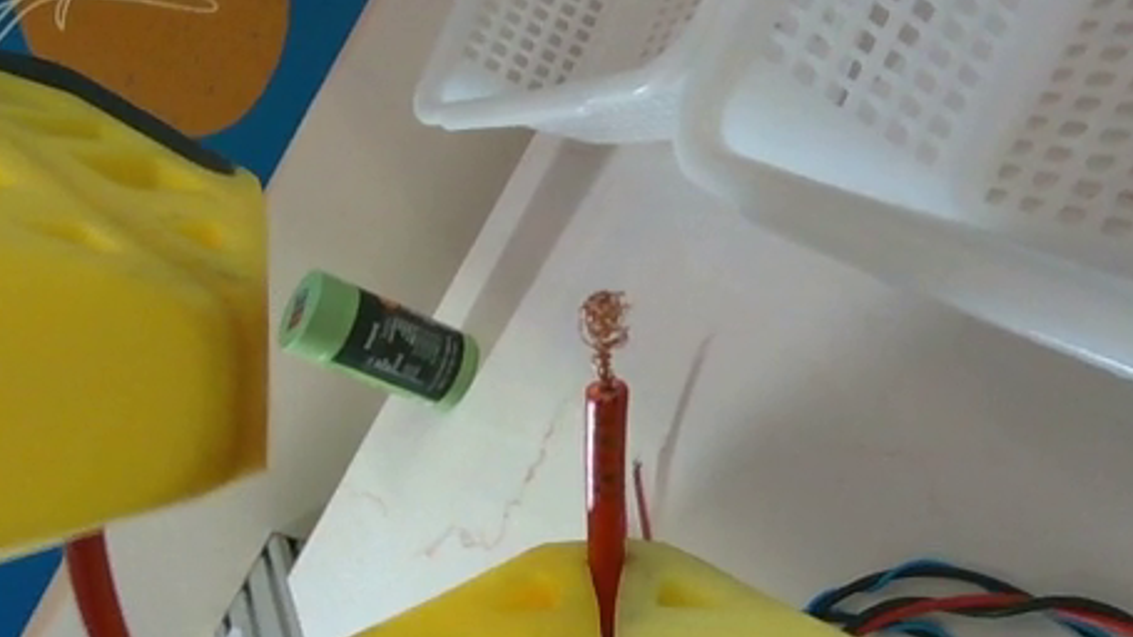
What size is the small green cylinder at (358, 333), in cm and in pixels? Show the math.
True span: about 11.5 cm
Edge pixels: (288, 302), (470, 384)
Span in pixels = sqrt((470 - 288)^2 + (384 - 302)^2) = 200 px
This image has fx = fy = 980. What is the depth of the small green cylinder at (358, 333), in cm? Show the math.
Distance from the camera = focal length * true span / span in pixels = 980 * 11.5 / 200 = 56.4 cm
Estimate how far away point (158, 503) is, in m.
0.069
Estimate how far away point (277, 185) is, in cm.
65.1
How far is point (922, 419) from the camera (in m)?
0.327
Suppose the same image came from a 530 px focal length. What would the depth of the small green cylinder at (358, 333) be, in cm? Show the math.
Distance from the camera = focal length * true span / span in pixels = 530 * 11.5 / 200 = 30.5 cm
